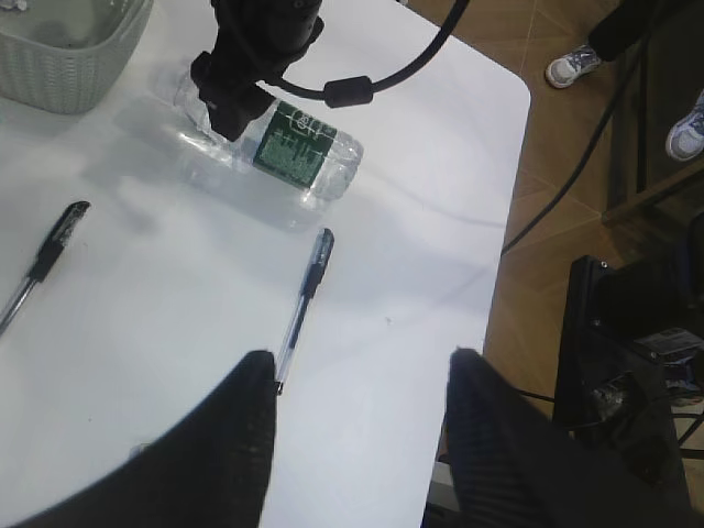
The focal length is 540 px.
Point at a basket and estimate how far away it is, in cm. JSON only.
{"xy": [67, 50], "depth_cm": 35.4}
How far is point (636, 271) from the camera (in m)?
0.520
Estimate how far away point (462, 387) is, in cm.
10.4
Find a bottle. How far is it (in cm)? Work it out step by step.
Pixel: (284, 143)
Endpoints: (248, 164), (281, 100)
Apparent span = √((281 - 248)² + (164 - 100)²) = 72 px
Actual span ≈ 6.2 cm
Depth = focal length × actual span / apparent span = 540 × 6.2 / 72 = 46.5 cm
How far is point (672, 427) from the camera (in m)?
0.536
